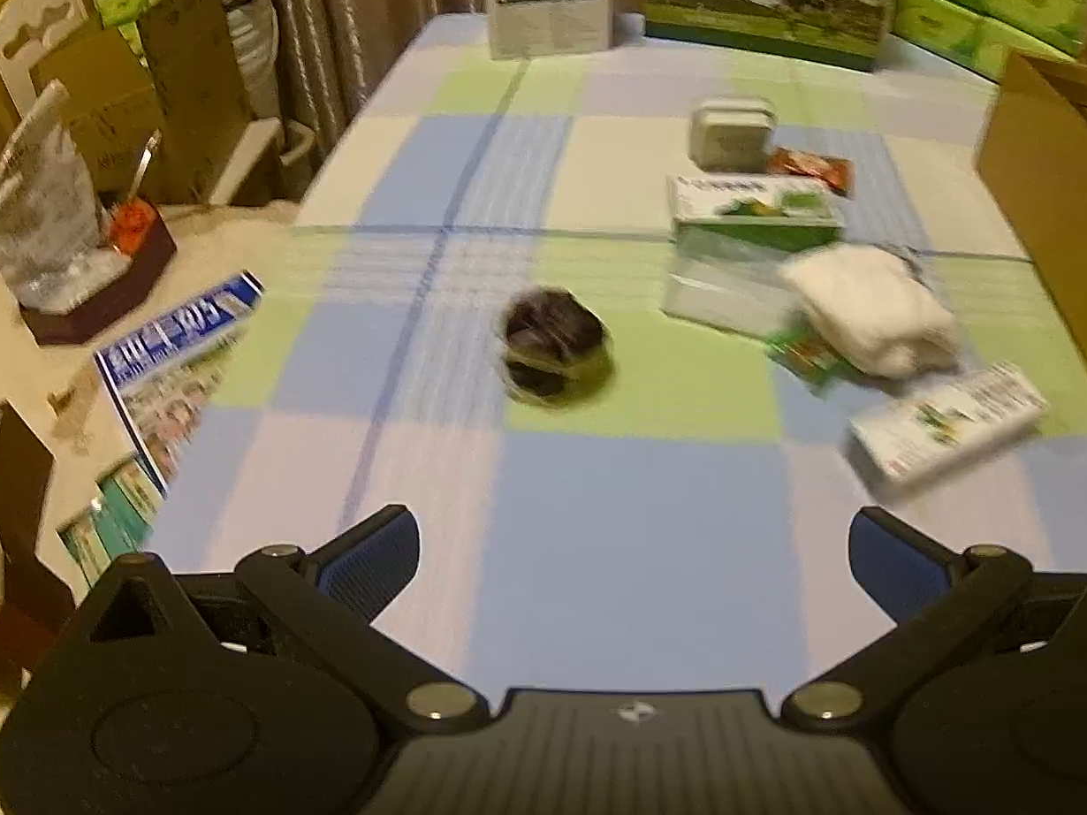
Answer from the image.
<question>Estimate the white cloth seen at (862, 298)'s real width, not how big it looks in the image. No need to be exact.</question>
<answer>~4 in</answer>
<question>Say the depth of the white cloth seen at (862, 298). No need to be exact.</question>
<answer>~14 in</answer>
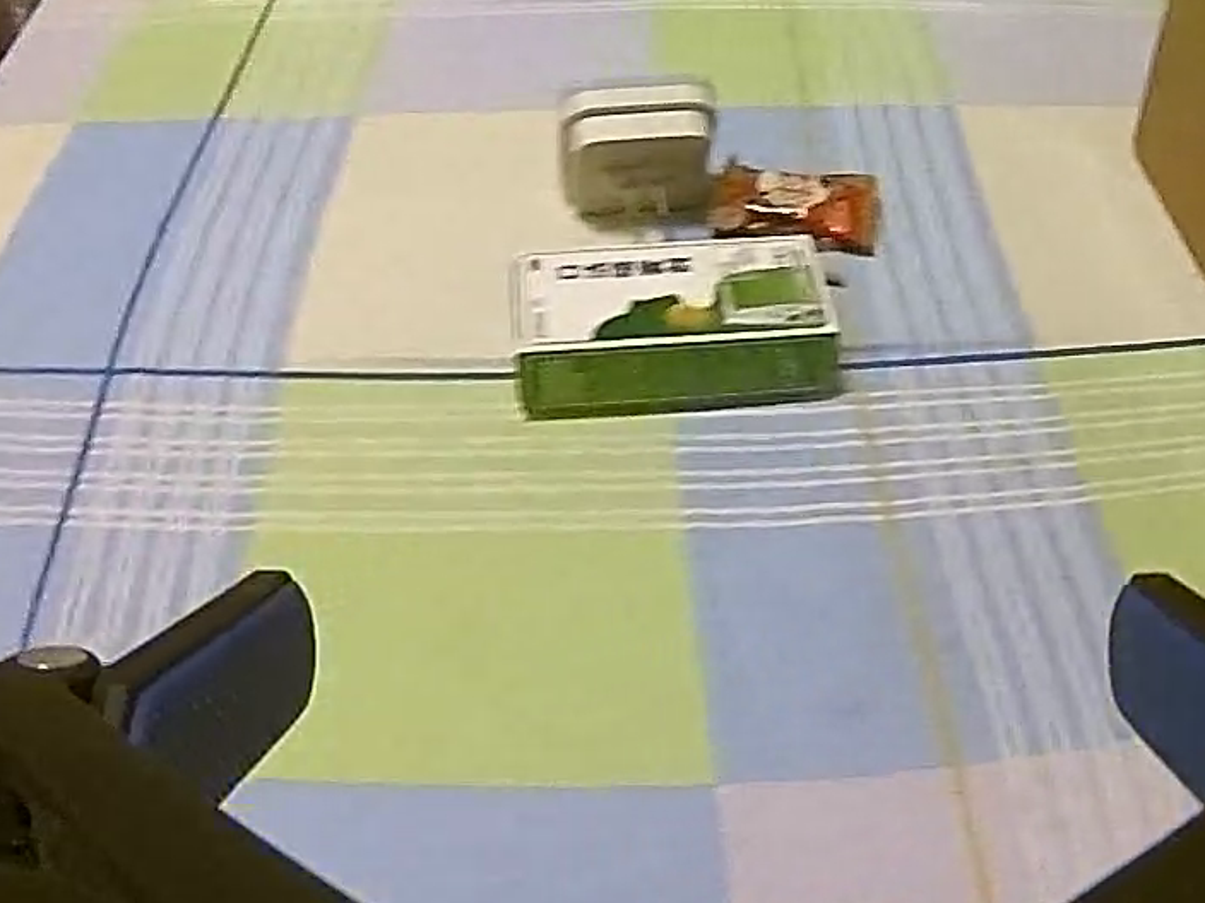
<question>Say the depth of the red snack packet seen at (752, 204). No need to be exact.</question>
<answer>~21 in</answer>
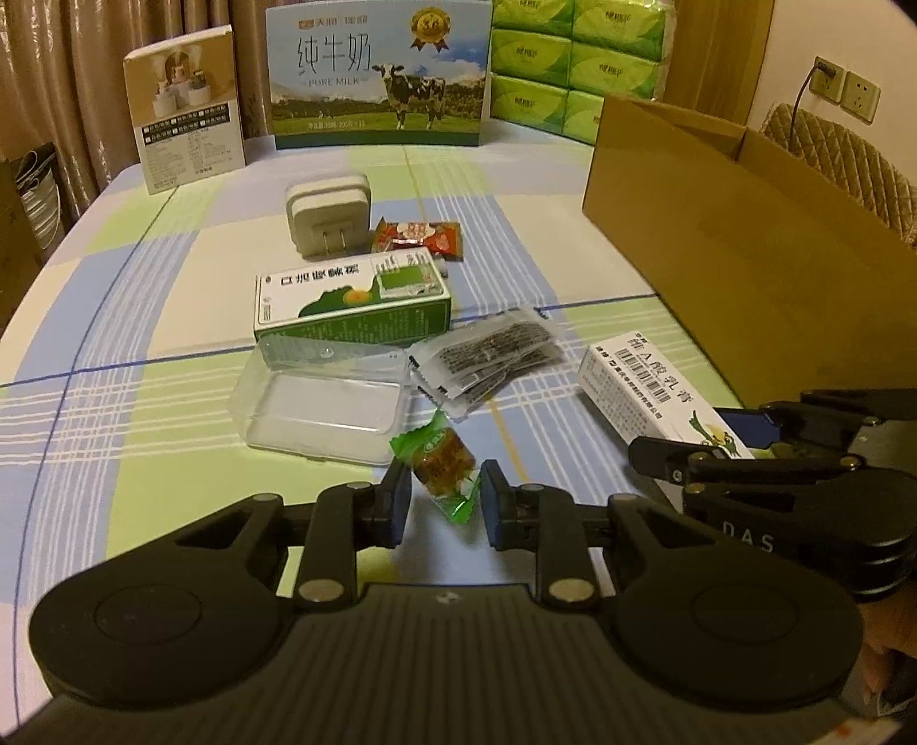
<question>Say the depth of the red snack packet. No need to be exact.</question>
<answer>~13 in</answer>
